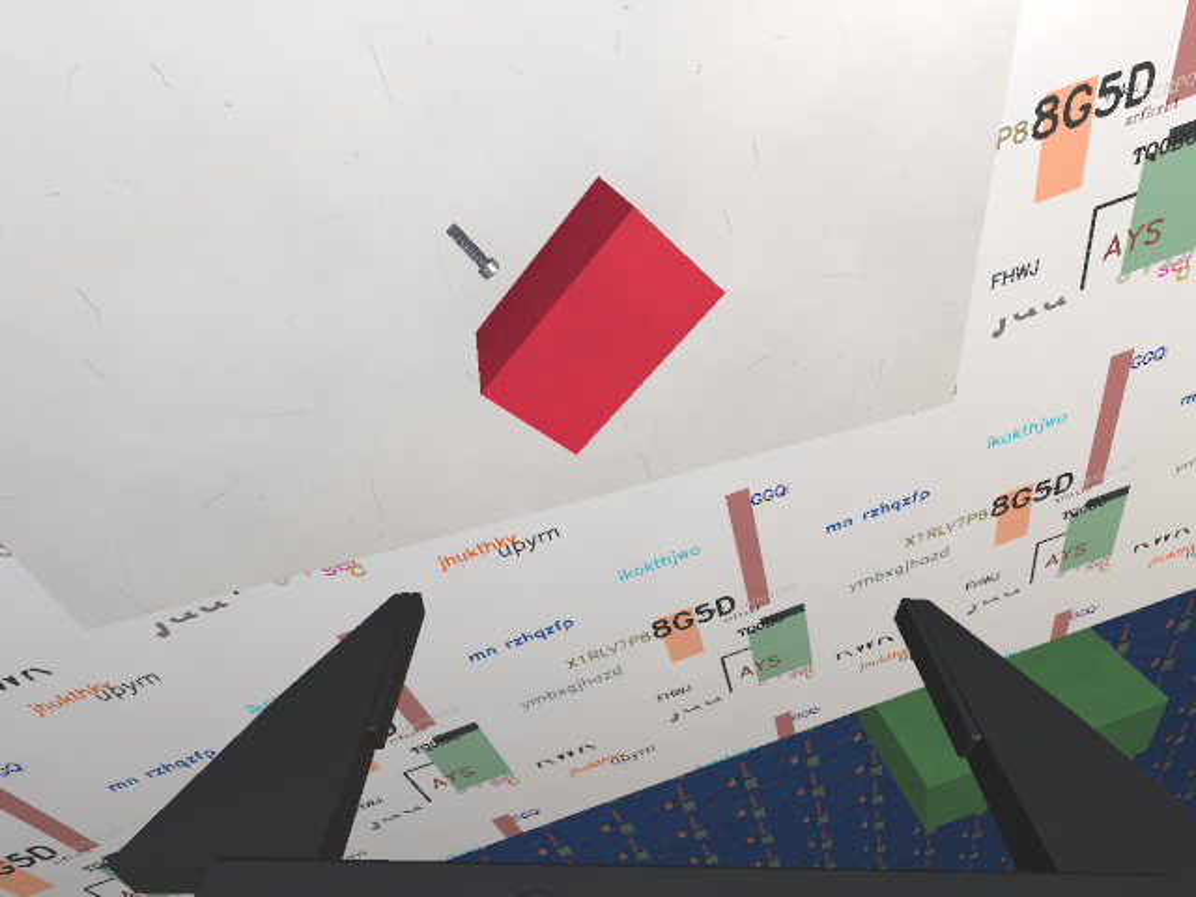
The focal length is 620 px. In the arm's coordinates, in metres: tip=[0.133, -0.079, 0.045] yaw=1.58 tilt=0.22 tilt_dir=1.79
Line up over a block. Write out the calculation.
Block: at (589, 318)
Where the gripper would land: (567, 361)
Offset right in the picture: about 0.007 m
Offset up in the picture: about 0.014 m
Picture right, in the arm's axes = (cos(yaw), sin(yaw)) = (cos(1.58), sin(1.58)) = (-0.009, 1.000)
Picture up, in the arm's axes = (-sin(yaw), cos(yaw)) = (-1.000, -0.009)
Move = offset right * picture right + offset up * picture up = 0.007 * (-0.009, 1.000) + 0.014 * (-1.000, -0.009) = (-0.014, 0.007) m
Goal = tip + move = (0.133, -0.079) + (-0.014, 0.007) = (0.119, -0.072) m
Distance to move = sqrt((-0.014)^2 + 0.007^2) = 0.016 m
Lined up already (within 0.02 m)? 0.016 < 0.02, so yes
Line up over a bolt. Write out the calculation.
Bolt: at (473, 253)
Where the gripper would land: (567, 361)
Offset right in the picture: about -0.027 m
Offset up in the picture: about 0.023 m
Picture right, in the arm's axes = (cos(yaw), sin(yaw)) = (cos(1.58), sin(1.58)) = (-0.009, 1.000)
Picture up, in the arm's axes = (-sin(yaw), cos(yaw)) = (-1.000, -0.009)
Move = offset right * picture right + offset up * picture up = -0.027 * (-0.009, 1.000) + 0.023 * (-1.000, -0.009) = (-0.023, -0.027) m
Goal = tip + move = (0.133, -0.079) + (-0.023, -0.027) = (0.110, -0.106) m
Distance to move = sqrt((-0.023)^2 + (-0.027)^2) = 0.035 m
Lined up already (within 0.02 m)? 0.035 >= 0.02, so no
